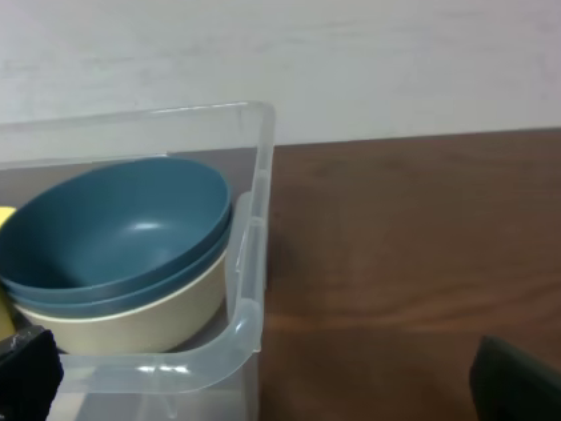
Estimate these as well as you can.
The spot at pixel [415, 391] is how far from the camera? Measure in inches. 10.8 in
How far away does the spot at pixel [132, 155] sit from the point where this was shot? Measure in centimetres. 37.8 cm
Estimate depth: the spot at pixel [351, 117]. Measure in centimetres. 58.1 cm
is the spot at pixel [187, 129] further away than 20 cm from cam yes
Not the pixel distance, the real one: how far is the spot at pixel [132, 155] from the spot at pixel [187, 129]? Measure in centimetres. 5.7 cm
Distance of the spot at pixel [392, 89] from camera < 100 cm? yes
